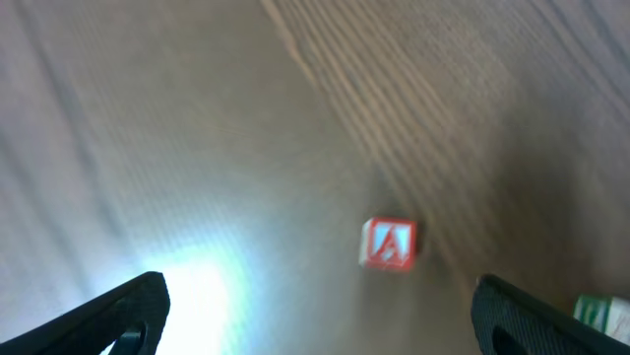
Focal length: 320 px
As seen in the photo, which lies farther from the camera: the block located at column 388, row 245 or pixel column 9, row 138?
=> I'd go with pixel column 9, row 138.
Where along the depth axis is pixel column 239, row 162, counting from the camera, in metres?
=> Roughly 0.256 metres from the viewpoint.
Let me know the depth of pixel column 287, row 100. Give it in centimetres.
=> Around 26.6 centimetres.
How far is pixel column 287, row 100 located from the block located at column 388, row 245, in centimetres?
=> ~14.2 centimetres
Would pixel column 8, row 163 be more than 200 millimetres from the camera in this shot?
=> yep
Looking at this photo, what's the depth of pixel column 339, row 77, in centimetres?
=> It's 27.0 centimetres away.
